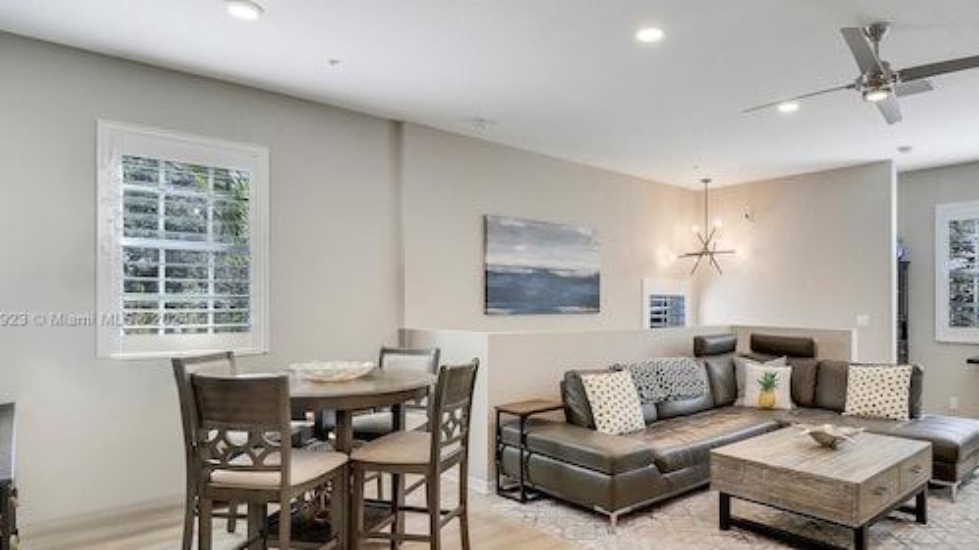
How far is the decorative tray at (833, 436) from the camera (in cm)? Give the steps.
Opposite edges: (805, 429), (855, 436)
Actual size ≈ 31.2 cm
Size in the image = sqrt((855 - 805)^2 + (436 - 429)^2) = 50 px
Focal length ≈ 600 px
Depth = focal length * actual size / size in the image = 600 * 31.2 / 50 = 374.4 cm
